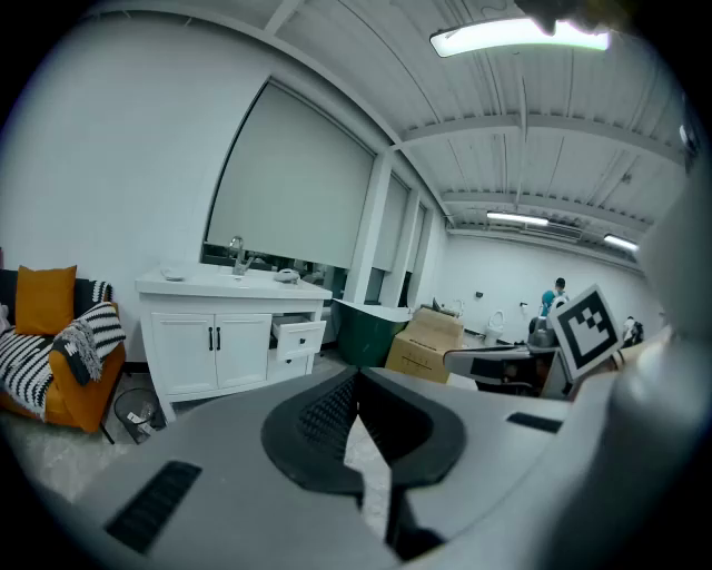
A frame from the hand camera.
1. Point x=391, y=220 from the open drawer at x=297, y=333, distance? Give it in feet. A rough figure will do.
I'd say 8 ft.
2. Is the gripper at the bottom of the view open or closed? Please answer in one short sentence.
The gripper appears to be closed, or very nearly so.
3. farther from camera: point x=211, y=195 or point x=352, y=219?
The farther one is point x=352, y=219.
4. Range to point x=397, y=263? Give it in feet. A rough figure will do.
Around 9 ft.
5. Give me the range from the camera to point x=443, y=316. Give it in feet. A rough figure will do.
That's 6 ft.
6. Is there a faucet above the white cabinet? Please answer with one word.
Yes
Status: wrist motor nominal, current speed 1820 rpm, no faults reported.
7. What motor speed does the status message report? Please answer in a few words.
1820 rpm
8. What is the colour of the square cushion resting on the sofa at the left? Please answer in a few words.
Orange
